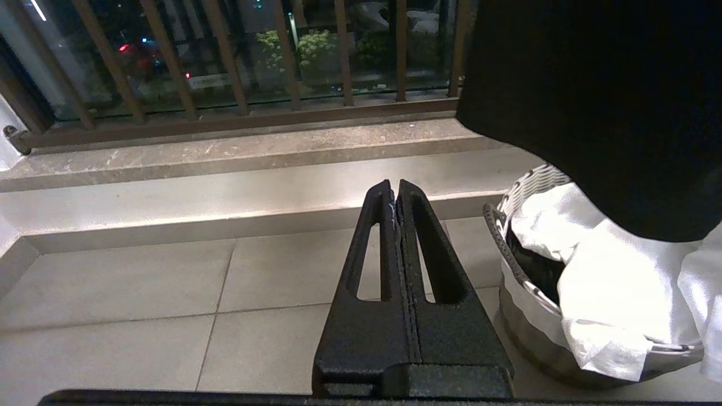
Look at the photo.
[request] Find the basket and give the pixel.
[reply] (536, 320)
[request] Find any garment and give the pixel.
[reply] (609, 282)
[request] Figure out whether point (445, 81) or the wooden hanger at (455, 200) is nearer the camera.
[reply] Not in the image.
